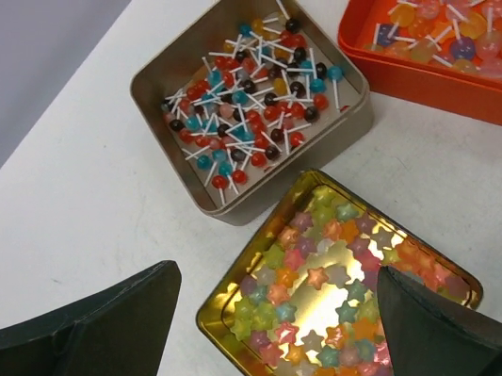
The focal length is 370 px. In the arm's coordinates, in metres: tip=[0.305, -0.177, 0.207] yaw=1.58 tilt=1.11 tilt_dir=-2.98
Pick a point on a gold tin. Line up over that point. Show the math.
Gold tin: pixel (216, 325)
Spot straight below the gripper: (350, 291)
Error right in the image ≈ -0.120 m
Error up in the image ≈ -0.032 m
Image right, in the arm's axes = (cos(yaw), sin(yaw)) = (cos(1.58), sin(1.58)) = (-0.009, 1.000)
Image up, in the arm's axes = (-sin(yaw), cos(yaw)) = (-1.000, -0.009)
Move = error right · image right + error up · image up = -0.120 · (-0.009, 1.000) + (-0.032) · (-1.000, -0.009) = (0.033, -0.120) m
New position = tip + move = (0.305, -0.177) + (0.033, -0.120) = (0.338, -0.297) m
Distance to move = √(0.033² + (-0.120)²) = 0.124 m
Already lined up (within 0.02 m)? 0.124 ≥ 0.02, so no
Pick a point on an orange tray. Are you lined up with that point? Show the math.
Orange tray: pixel (443, 89)
Spot straight below the gripper: (350, 291)
Error right in the image ≈ 0.087 m
Error up in the image ≈ 0.163 m
Image right, in the arm's axes = (cos(yaw), sin(yaw)) = (cos(1.58), sin(1.58)) = (-0.009, 1.000)
Image up, in the arm's axes = (-sin(yaw), cos(yaw)) = (-1.000, -0.009)
Move = error right · image right + error up · image up = 0.087 · (-0.009, 1.000) + 0.163 · (-1.000, -0.009) = (-0.164, 0.086) m
New position = tip + move = (0.305, -0.177) + (-0.164, 0.086) = (0.141, -0.091) m
Distance to move = √((-0.164)² + 0.086²) = 0.185 m
Lined up (within 0.02 m)? 0.185 ≥ 0.02, so no
